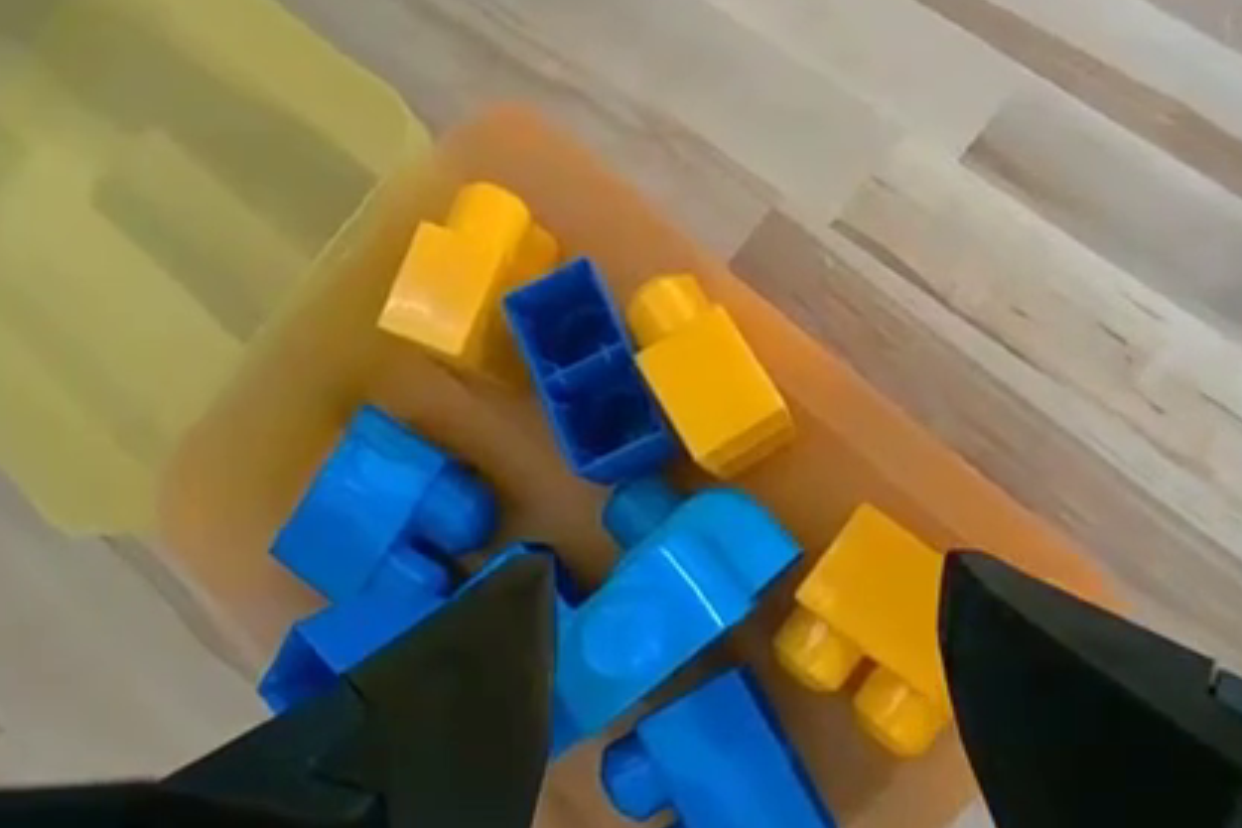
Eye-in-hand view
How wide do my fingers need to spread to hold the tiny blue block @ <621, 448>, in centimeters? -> 3.1cm
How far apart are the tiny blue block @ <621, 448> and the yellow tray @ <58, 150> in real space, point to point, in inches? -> 12.3in
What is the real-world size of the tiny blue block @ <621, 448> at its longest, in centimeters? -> 7.0cm
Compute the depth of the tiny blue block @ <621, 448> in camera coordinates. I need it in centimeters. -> 30.9cm
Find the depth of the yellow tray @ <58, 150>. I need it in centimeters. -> 42.9cm
